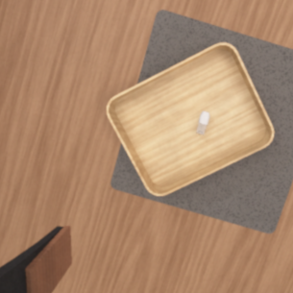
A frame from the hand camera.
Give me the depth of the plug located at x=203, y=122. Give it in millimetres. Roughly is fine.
372 millimeters
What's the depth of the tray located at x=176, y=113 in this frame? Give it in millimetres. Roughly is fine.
387 millimeters
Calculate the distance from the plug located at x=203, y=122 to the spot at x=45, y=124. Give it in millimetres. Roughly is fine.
232 millimeters
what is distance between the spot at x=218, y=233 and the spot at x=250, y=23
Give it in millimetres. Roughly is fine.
312 millimeters
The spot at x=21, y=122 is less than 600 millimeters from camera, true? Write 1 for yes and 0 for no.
1
